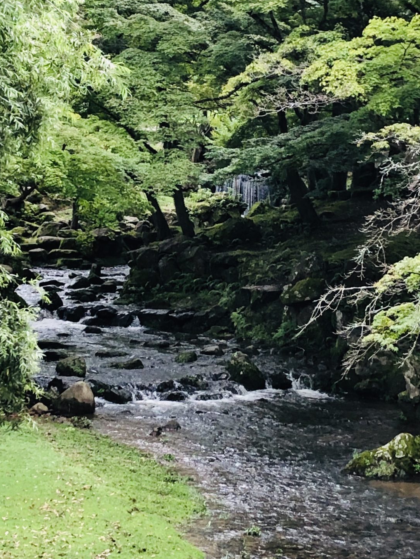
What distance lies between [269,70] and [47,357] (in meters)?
10.3

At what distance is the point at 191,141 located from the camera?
24.7 metres

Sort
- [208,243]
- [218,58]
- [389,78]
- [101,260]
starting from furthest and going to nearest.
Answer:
1. [101,260]
2. [208,243]
3. [218,58]
4. [389,78]

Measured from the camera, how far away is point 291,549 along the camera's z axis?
11038 mm

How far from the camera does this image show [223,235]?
98.1ft

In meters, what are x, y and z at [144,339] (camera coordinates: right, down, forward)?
(-2.16, 1.95, 24.36)

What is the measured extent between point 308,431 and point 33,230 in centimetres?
2612

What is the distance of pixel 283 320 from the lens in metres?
23.6

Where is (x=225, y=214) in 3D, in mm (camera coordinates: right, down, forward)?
(743, -3132, 34831)

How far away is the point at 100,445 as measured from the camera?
47.8 ft

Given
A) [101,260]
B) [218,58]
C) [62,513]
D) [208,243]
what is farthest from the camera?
[101,260]

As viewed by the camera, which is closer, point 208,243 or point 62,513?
point 62,513

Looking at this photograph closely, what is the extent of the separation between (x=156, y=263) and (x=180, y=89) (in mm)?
8165

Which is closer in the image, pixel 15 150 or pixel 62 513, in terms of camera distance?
pixel 15 150

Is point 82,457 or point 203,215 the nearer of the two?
point 82,457

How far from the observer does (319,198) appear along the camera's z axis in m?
31.1

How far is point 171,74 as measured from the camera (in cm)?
2351

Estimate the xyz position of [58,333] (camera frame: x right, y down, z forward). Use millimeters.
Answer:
(-5071, 1794, 24731)

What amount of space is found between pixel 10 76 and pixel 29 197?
3766cm

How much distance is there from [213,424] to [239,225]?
14137mm

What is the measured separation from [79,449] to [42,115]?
928 centimetres

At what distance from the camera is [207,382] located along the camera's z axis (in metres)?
20.0

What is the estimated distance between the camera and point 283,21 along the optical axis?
2262cm
